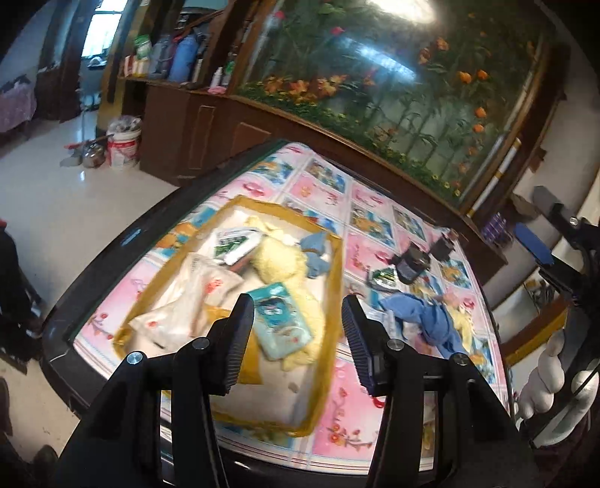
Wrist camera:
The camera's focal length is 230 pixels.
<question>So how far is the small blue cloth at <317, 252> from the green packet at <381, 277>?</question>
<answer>About 13.2 centimetres apart.</answer>
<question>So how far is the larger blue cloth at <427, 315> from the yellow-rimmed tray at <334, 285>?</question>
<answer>About 17.8 centimetres apart.</answer>
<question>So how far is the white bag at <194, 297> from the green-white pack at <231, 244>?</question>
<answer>About 8.6 centimetres apart.</answer>
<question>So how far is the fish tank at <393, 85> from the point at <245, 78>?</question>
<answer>About 93.7 centimetres apart.</answer>
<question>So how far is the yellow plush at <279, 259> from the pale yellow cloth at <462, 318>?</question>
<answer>About 37.1 centimetres apart.</answer>
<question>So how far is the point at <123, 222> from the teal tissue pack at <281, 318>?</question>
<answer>About 139.2 centimetres apart.</answer>
